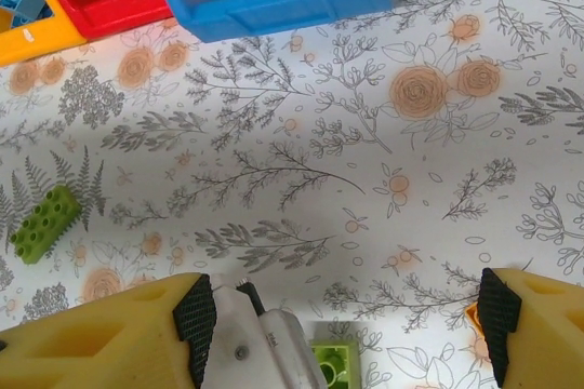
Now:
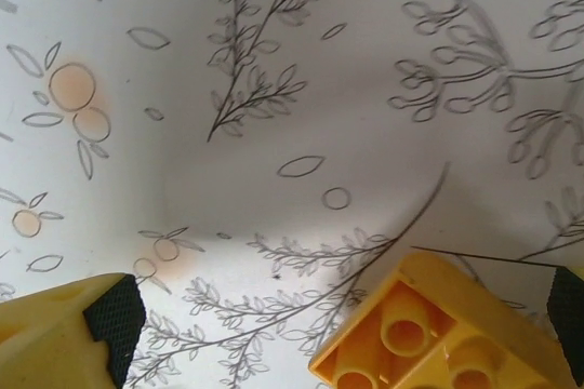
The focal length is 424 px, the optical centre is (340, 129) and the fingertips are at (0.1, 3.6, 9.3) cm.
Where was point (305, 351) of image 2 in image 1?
[448, 324]
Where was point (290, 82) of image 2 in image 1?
[481, 208]
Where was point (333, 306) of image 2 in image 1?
[467, 304]
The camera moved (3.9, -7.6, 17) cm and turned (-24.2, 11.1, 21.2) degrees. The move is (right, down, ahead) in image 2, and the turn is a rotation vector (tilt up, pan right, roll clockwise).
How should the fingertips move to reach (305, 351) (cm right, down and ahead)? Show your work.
Match in image 1: (448, 324)
Lens distortion: small
Without the rotation = (448, 324) rotated by (24.2, -11.1, -21.2) degrees = (384, 102)
Parallax in y = 102 - 351 = -249 px
Pixels from centre = 102 - 129 = -27 px
Depth = (focal length × move down - pixels from centre × move ahead) / parallax = (424 × (-7.6) - (-27) × 17) / (-249) = (-3222.4 - (-459)) / (-249) = -2763.4 / (-249) = 11.1 cm
Right of the camera = (x - centre x) × depth / focal length = (305 - 340) × 11.1 / 424 = -0.9 cm
Down from the camera = (y - centre y) × depth / focal length = (351 - 129) × 11.1 / 424 = 5.8 cm
From the fingertips = (right, down, depth) - fingertips = (-0.9, 5.8, 11.1) - (0.1, 3.6, 9.3) = (-1.0, 2.2, 1.8) cm
Between the fingers? no
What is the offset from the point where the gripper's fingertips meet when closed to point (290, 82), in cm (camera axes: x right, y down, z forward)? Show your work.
Match in image 1: (481, 208)
Lens distortion: small
Without the rotation = (481, 208) rotated by (24.2, -11.1, -21.2) degrees = (383, -11)
Parallax in x = 383 - 290 = 93 px
Pixels from centre = 383 - 340 = 43 px
Depth = (focal length × move right - pixels from centre × move ahead) / parallax = (424 × 3.9 - 43 × 17) / 93 = (1653.6 - 731) / 93 = 922.6 / 93 = 9.9 cm
Right of the camera = (x - centre x) × depth / focal length = (290 - 340) × 9.9 / 424 = -1.2 cm
Down from the camera = (y - centre y) × depth / focal length = (82 - 129) × 9.9 / 424 = -1.1 cm
From the fingertips = (right, down, depth) - fingertips = (-1.2, -1.1, 9.9) - (0.1, 3.6, 9.3) = (-1.3, -4.7, 0.6) cm
Between the fingers? no
